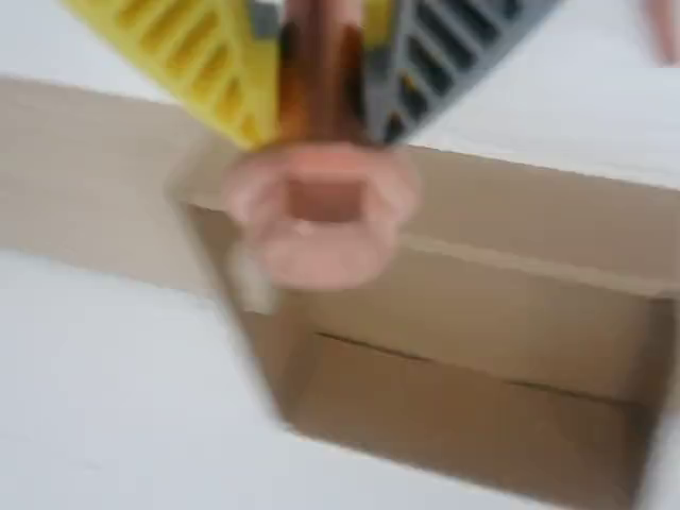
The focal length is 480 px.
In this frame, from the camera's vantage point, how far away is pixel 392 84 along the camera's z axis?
0.077 metres

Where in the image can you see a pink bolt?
(322, 214)

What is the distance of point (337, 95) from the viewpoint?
8.6 cm

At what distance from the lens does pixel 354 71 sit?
8.8cm

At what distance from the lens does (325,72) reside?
0.283ft

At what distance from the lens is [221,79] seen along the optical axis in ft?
0.257
